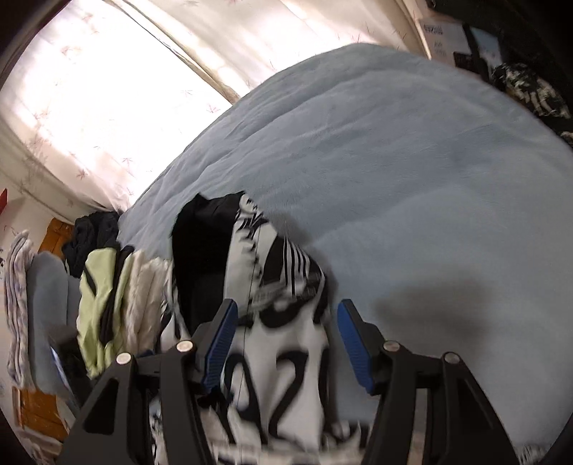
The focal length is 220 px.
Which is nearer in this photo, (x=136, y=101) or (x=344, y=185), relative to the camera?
(x=344, y=185)

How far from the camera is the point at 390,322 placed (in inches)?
6.17

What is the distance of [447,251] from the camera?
0.151 metres

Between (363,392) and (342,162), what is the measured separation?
25.2cm

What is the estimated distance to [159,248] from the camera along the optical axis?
0.444m

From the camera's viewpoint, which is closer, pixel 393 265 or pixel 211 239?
pixel 393 265

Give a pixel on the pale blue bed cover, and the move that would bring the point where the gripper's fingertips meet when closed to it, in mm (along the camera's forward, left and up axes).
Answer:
(394, 161), offset (86, -122, 135)

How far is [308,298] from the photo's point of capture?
0.604 feet

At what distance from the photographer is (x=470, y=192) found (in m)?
0.151

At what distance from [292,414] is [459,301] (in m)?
0.169

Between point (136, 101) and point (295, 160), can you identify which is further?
point (136, 101)

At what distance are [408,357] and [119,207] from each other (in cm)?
152.0

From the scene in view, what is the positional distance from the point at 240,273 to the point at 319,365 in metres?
0.101

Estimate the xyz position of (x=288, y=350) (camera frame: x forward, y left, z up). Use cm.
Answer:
(16.6, -0.1, -8.6)

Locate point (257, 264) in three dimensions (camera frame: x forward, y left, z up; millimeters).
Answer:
(174, 24, -14)

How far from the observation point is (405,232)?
0.592 ft

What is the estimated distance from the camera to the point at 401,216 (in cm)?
18.8

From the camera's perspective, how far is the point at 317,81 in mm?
399
